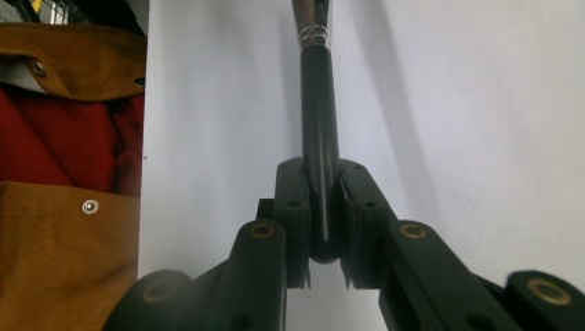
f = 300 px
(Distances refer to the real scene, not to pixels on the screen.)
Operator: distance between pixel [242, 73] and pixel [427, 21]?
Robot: 11.6 cm.
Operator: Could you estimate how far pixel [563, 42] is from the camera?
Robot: 15.9 cm.
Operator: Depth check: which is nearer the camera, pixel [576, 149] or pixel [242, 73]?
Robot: Pixel [576, 149].
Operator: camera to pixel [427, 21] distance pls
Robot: 17.7 cm.
